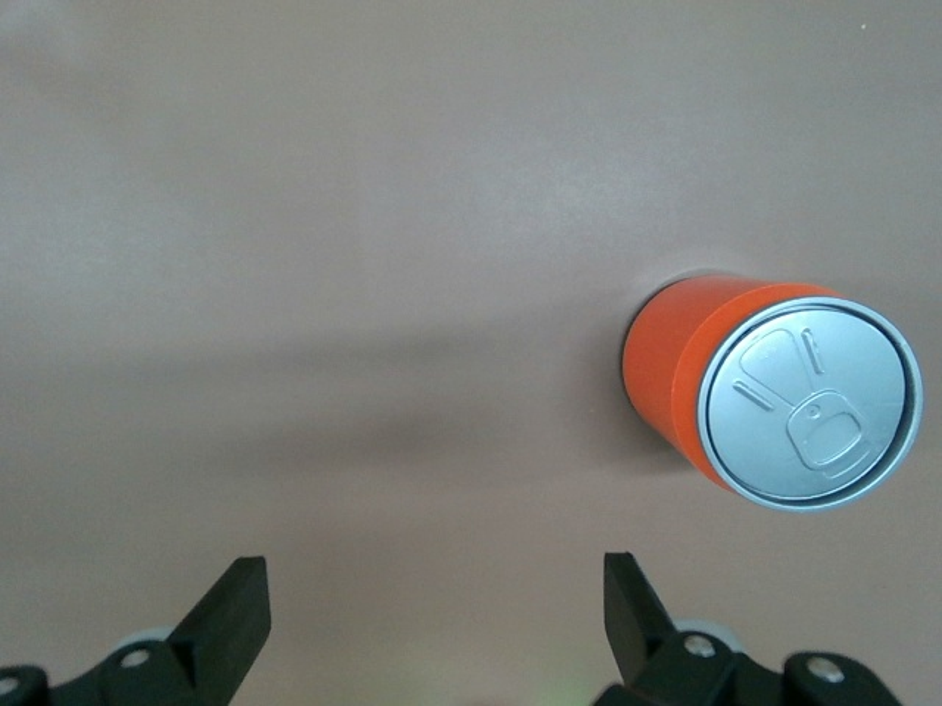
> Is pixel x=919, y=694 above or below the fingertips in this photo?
Below.
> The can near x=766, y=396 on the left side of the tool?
No.
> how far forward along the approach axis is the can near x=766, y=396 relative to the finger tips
0.258 metres.
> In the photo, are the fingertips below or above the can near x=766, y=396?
Below.
